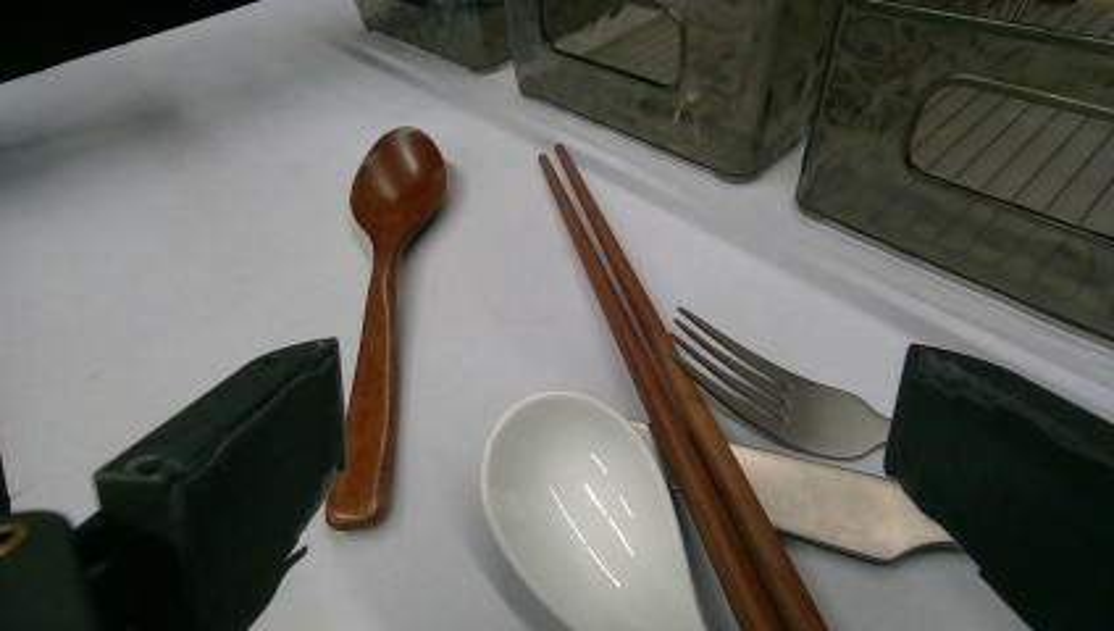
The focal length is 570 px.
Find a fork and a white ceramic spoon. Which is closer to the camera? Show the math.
Fork: pixel (813, 416), depth ~ 15.6 cm
White ceramic spoon: pixel (579, 506), depth ~ 13.3 cm
Depths: 13.3 < 15.6
Closer: white ceramic spoon
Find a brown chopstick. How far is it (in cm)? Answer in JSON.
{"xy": [739, 492], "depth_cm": 13.2}
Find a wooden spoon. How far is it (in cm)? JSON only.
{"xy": [400, 177], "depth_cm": 23.6}
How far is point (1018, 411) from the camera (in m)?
0.064
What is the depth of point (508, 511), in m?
0.134
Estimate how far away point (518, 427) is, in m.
0.144
